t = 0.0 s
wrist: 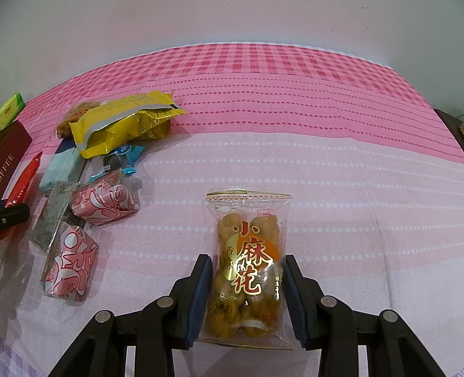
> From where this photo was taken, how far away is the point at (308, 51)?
33.3 centimetres
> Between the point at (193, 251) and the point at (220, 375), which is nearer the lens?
The point at (220, 375)
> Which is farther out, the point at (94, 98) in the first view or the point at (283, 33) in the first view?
The point at (283, 33) in the first view
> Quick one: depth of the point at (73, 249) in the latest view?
10.3 centimetres
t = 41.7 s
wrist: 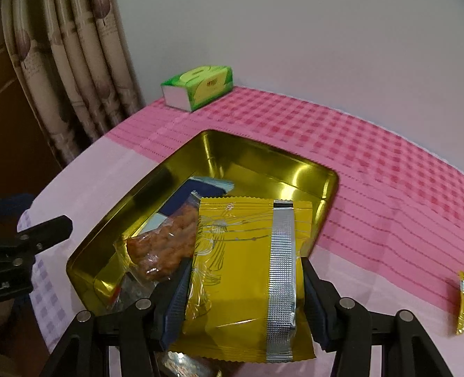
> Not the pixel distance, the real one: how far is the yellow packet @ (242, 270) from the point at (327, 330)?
5.0 centimetres
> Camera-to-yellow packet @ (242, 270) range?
9.7 centimetres
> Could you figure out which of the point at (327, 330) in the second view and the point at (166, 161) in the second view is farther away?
The point at (166, 161) in the second view
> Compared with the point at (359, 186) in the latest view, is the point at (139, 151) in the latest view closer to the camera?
No
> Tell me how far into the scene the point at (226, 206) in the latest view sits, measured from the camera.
13.1 centimetres
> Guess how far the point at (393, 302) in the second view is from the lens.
13.6 centimetres
